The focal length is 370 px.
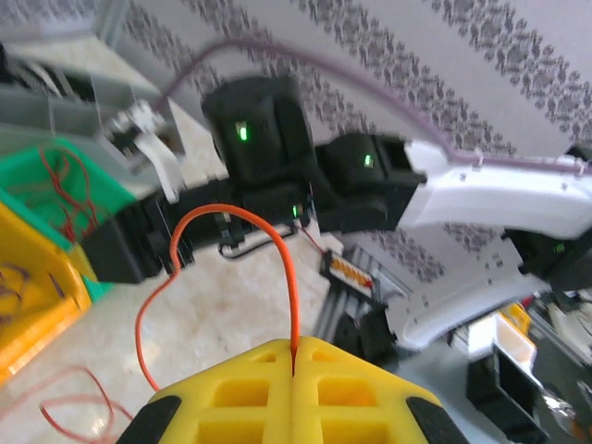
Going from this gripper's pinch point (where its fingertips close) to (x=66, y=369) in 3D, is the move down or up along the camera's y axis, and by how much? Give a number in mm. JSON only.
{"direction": "down", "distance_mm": 121}

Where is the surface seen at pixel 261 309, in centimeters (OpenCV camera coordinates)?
(-4.6, 13.5, 58.4)

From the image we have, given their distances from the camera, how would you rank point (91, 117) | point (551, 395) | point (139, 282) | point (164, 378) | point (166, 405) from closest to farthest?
point (166, 405) → point (139, 282) → point (164, 378) → point (91, 117) → point (551, 395)

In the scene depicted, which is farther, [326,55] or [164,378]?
[326,55]

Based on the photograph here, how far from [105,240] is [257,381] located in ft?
0.797

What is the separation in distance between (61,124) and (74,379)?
345 millimetres

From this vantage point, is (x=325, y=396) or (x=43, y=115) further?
(x=43, y=115)

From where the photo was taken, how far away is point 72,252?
0.282 metres

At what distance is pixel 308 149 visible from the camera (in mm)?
262

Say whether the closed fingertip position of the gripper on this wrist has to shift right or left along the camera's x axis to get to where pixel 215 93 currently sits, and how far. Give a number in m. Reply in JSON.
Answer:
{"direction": "left", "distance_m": 0.053}

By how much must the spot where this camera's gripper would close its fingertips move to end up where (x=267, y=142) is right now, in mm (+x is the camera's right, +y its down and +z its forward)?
(-16, -91, 158)

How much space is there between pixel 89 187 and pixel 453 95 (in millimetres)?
600

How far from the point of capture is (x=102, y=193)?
47.6 cm

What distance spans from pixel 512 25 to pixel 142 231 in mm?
620

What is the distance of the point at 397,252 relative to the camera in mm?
830

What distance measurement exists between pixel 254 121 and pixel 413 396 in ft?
0.677

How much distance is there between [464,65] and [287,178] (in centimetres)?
49.9

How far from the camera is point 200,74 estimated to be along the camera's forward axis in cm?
77.0

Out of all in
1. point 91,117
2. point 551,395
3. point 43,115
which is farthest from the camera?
point 551,395

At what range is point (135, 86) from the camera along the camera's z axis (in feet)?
1.995

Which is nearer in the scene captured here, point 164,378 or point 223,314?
point 164,378

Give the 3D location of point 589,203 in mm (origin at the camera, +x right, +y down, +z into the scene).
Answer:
(258, -18, 310)

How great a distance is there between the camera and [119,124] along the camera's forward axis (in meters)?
0.271

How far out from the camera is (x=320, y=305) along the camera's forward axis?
669mm

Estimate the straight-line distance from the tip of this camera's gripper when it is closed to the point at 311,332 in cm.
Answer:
54.5

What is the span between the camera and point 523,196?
30.5cm

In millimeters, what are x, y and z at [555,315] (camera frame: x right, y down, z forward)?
(901, 308, 1221)
